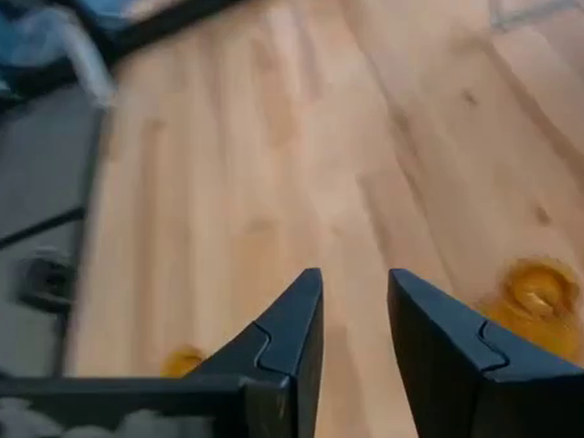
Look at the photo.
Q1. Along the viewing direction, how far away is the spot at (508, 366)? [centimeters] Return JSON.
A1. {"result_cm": 5.8}

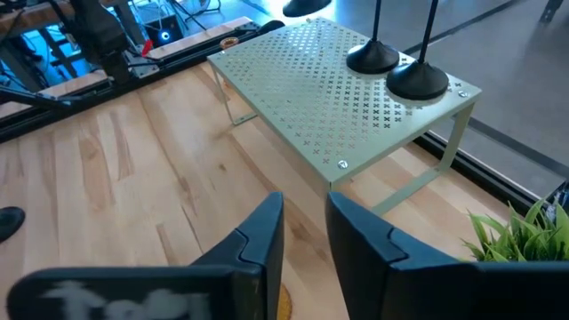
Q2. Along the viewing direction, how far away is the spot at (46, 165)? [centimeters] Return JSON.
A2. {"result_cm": 54.3}

